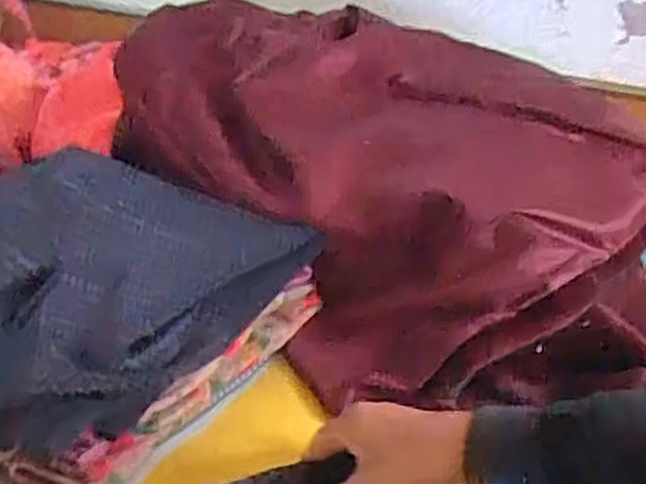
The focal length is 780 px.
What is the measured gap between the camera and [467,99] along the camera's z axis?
82.0 cm

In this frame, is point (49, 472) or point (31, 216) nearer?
point (49, 472)

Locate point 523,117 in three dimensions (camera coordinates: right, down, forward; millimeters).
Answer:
(207, -127, 793)

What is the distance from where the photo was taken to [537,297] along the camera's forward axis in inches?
25.63

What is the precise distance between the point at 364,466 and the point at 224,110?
464 millimetres

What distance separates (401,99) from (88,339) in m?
0.394

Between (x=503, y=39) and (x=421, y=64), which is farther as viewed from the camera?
(x=503, y=39)

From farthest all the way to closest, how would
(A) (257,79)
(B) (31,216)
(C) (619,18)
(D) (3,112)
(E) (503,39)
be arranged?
(E) (503,39) → (C) (619,18) → (D) (3,112) → (A) (257,79) → (B) (31,216)

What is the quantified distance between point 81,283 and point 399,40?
419 millimetres

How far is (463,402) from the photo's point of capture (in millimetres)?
660

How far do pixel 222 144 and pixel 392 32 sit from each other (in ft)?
0.741

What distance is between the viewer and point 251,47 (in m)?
0.816

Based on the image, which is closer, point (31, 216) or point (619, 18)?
point (31, 216)

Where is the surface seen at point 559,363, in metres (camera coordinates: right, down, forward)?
(0.206, 0.105, 0.652)

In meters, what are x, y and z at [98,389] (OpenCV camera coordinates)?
(-0.156, 0.106, 0.569)

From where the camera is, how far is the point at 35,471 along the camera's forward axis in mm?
596

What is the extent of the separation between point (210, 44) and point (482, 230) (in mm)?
354

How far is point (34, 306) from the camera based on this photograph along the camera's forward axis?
0.678 meters

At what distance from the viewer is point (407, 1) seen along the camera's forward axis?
1.874 meters

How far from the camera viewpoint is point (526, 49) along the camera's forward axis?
1961 millimetres

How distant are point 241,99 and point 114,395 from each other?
0.377 m

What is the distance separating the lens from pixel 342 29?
89.0 cm

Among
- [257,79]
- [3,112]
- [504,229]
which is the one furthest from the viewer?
[3,112]
